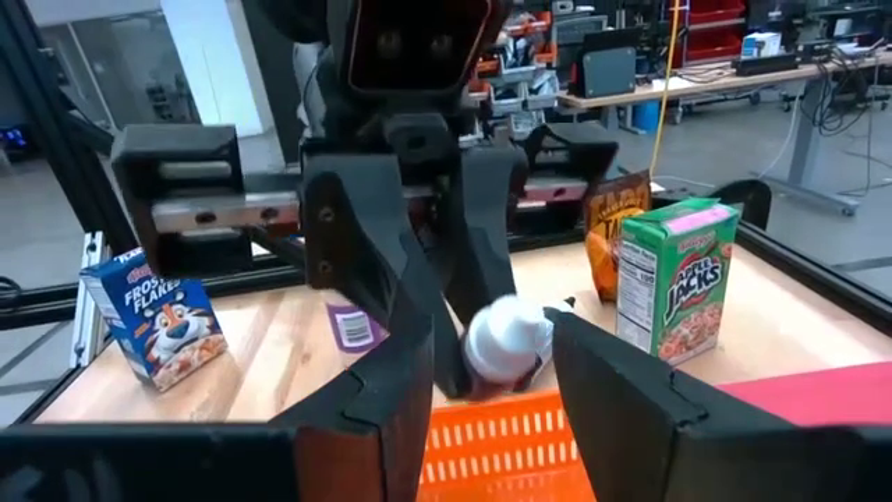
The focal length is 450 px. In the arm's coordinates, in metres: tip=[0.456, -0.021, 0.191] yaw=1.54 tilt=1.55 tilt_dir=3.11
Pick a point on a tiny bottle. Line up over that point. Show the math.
Tiny bottle: at (506, 343)
Going straight down, the gripper lands at: (494, 333)
Gap right in the image ≈ 0.003 m
Gap up in the image ≈ 0.000 m
Image right, in the arm's axes = (cos(yaw), sin(yaw)) = (cos(1.54), sin(1.54)) = (0.031, 1.000)
Image up, in the arm's axes = (-sin(yaw), cos(yaw)) = (-1.000, 0.031)
Move = gap right * image right + gap up * image up = 0.003 * (0.031, 1.000) + 0.000 * (-1.000, 0.031) = (0.000, 0.003) m
New position = tip + move = (0.456, -0.021) + (0.000, 0.003) = (0.456, -0.018) m
Length of the move = sqrt(0.000^2 + 0.003^2) = 0.003 m
Already lined up (within 0.02 m)? 0.003 < 0.02, so yes
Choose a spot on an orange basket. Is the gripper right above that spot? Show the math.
Orange basket: at (499, 448)
Going straight down, the gripper lands at: (494, 333)
Gap right in the image ≈ -0.002 m
Gap up in the image ≈ 0.121 m, ignoring height (the point only appears below the landing spot because of the viewpoint)
Image right, in the arm's axes = (cos(yaw), sin(yaw)) = (cos(1.54), sin(1.54)) = (0.031, 1.000)
Image up, in the arm's axes = (-sin(yaw), cos(yaw)) = (-1.000, 0.031)
Move = gap right * image right + gap up * image up = -0.002 * (0.031, 1.000) + 0.121 * (-1.000, 0.031) = (-0.121, 0.002) m
New position = tip + move = (0.456, -0.021) + (-0.121, 0.002) = (0.335, -0.019) m
Length of the move = sqrt((-0.121)^2 + 0.002^2) = 0.121 m
Lined up (within 0.02 m)? 0.121 >= 0.02, so no
